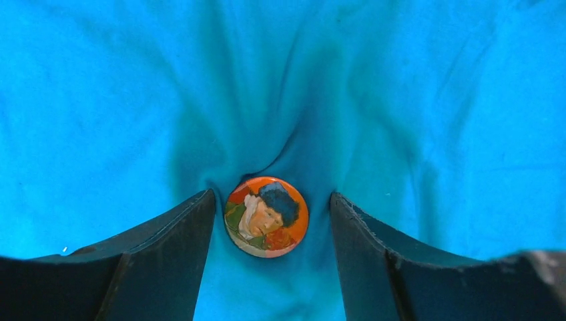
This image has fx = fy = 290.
Measured at the fingertips, my distance to the round orange pin is 0.8 cm.
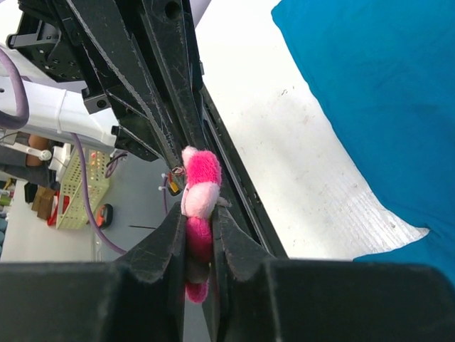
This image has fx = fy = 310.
Measured at the fingertips, my distance to the garment near (401, 60) is 26.1 cm.
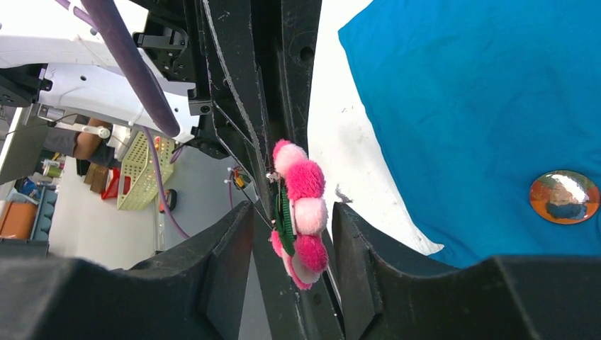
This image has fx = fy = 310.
Measured at the fingertips, my distance to the garment near (476, 70) is 28.9 cm.
